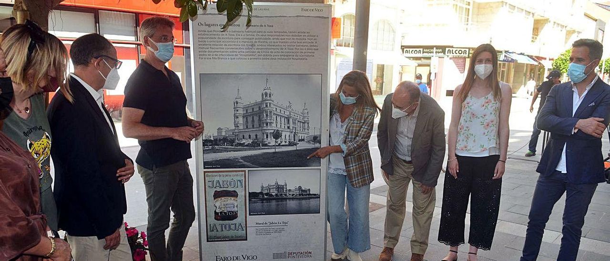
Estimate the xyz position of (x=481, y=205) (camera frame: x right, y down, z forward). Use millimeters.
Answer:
(1580, 668, 3494)

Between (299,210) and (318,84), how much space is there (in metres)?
1.03

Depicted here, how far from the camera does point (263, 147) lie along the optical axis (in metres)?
3.05

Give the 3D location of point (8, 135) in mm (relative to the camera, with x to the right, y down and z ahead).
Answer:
(-1439, 24, 1896)

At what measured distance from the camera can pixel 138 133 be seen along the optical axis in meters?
2.76

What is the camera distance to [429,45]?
2898 cm

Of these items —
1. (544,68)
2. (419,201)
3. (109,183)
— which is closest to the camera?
(109,183)

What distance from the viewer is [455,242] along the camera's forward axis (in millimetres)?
3660

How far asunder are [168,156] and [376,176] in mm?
4968

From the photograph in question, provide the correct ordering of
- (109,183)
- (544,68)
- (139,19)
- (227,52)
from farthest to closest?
(544,68) → (139,19) → (227,52) → (109,183)

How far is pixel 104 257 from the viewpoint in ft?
7.68

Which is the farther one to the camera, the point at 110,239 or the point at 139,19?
the point at 139,19

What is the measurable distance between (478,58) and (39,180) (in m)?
3.28

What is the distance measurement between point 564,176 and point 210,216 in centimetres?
288

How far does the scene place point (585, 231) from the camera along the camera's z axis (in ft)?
15.0

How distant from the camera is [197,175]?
9.89 feet

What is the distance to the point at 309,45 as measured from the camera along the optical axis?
9.59ft

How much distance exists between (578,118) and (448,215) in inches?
52.6

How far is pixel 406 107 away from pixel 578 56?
55.7 inches

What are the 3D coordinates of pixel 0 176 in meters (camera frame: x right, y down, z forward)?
(-1.12, 0.17, 1.44)

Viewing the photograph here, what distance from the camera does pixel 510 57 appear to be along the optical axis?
31.1 m

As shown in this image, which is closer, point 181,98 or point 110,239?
point 110,239
